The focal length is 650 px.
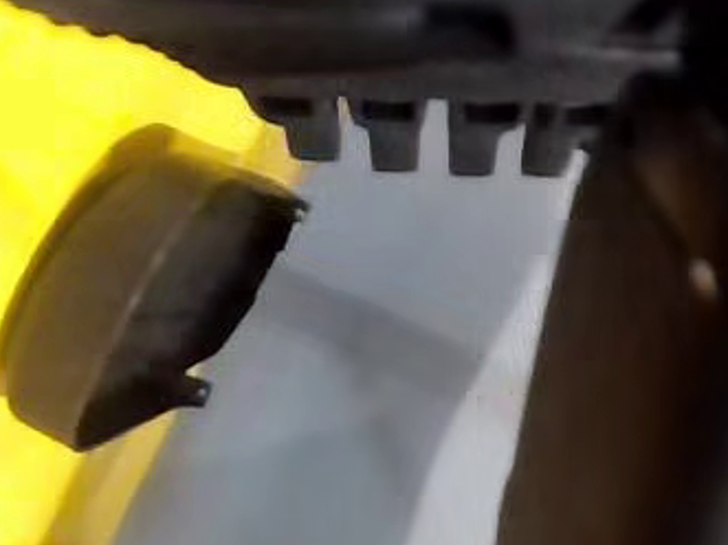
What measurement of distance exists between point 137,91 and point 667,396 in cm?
29.8

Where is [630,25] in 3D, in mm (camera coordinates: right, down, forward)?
(23, -21, 53)

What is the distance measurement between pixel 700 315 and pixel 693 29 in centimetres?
2.6

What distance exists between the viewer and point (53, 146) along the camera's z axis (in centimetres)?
26.0

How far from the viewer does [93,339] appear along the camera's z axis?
271mm

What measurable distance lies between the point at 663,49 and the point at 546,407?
37 millimetres

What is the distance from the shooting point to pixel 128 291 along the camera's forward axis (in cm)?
26.6

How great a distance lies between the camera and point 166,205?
0.897 feet

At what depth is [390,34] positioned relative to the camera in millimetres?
56

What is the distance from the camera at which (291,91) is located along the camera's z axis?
0.08 m

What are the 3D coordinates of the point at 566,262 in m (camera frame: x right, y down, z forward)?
(0.021, -0.001, 0.066)

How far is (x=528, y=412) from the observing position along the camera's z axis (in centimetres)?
7.3

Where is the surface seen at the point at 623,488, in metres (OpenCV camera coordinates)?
(0.021, 0.018, 0.053)

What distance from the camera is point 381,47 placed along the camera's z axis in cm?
5.9

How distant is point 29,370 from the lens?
28.0 cm

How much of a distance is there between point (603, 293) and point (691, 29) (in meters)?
0.02
